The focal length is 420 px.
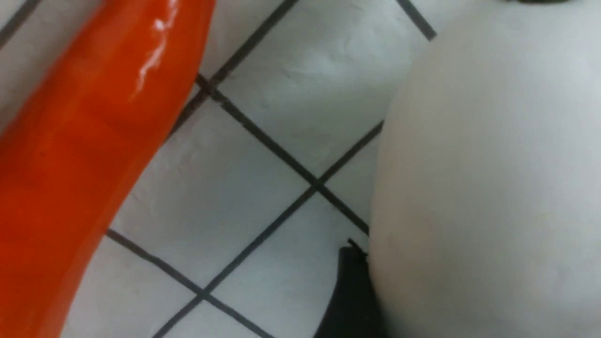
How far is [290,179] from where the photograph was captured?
0.119 metres

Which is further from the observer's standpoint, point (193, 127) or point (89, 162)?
point (193, 127)

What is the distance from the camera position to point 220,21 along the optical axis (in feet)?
0.332

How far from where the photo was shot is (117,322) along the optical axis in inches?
5.10

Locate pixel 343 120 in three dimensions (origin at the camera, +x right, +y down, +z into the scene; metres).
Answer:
(0.011, -0.015, 0.114)

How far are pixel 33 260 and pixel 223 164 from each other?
48mm

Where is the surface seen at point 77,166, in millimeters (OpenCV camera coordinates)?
(-44, -1, 84)

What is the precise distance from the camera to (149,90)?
8.3 cm

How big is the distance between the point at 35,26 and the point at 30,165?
0.037m

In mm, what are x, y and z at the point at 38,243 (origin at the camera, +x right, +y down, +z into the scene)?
(-53, 14, 85)

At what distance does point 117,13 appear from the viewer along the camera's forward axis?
0.080 metres

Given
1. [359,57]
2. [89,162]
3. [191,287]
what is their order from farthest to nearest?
[191,287]
[359,57]
[89,162]

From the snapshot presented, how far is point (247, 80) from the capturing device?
10.7cm

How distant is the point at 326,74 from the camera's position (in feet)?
0.358

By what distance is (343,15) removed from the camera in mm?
104

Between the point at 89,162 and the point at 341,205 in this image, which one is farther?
the point at 341,205

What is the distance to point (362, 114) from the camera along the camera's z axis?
11.4cm

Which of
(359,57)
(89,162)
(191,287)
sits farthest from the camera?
(191,287)

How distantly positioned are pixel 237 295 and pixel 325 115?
6.2 cm

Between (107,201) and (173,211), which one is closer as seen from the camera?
(107,201)

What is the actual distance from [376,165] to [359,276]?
0.032 meters

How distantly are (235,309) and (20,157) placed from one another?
0.077 meters

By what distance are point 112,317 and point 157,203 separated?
4.1cm
